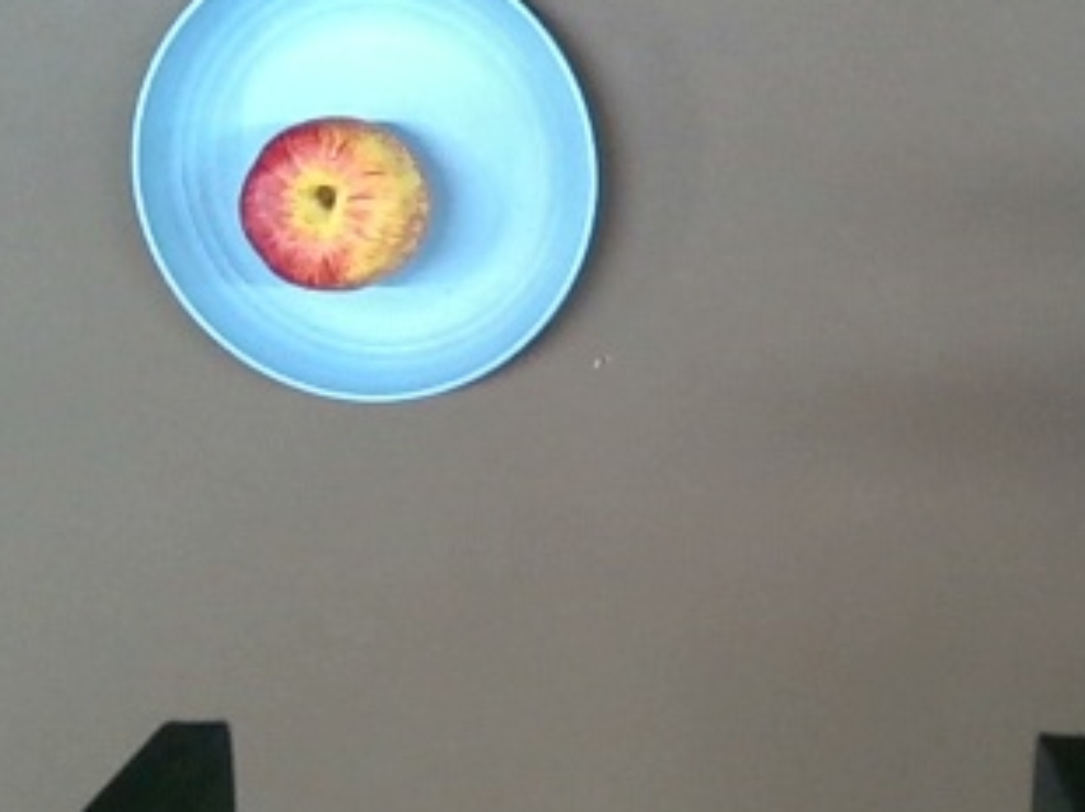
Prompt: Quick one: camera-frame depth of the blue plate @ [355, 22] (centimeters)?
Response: It's about 57.9 cm away.

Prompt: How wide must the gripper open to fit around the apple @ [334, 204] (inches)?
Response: Around 2.9 in, I'd say.

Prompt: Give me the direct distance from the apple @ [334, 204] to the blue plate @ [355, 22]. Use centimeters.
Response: Somewhere around 9.3 cm.

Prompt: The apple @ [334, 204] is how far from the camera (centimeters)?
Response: I'd say 53.3 cm.

